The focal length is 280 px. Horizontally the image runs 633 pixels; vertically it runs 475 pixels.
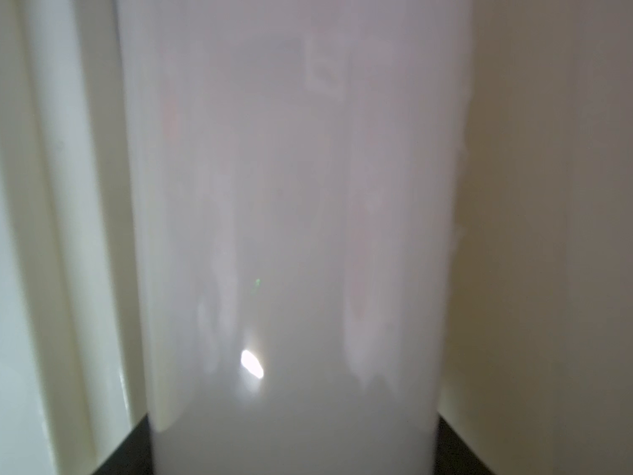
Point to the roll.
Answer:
(295, 205)

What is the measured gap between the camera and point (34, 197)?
7.0 cm

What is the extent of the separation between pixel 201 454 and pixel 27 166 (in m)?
0.081

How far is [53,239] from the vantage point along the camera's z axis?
0.245 feet

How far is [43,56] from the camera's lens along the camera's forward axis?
68 millimetres

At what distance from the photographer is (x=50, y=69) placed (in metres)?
0.069

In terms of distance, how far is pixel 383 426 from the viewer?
64 mm

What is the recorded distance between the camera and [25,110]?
0.222 ft

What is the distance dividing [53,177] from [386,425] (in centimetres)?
10.5

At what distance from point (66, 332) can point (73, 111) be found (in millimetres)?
59

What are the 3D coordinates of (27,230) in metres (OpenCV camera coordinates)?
(-0.078, -0.002, 0.069)

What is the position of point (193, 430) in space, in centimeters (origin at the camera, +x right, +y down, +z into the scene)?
(-2.7, 3.9, 6.0)

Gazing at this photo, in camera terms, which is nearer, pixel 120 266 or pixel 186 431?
pixel 186 431

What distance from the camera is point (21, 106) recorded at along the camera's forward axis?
67 millimetres

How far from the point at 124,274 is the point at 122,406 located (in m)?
0.039

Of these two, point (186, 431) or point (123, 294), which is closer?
point (186, 431)

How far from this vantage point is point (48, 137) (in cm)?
7.1
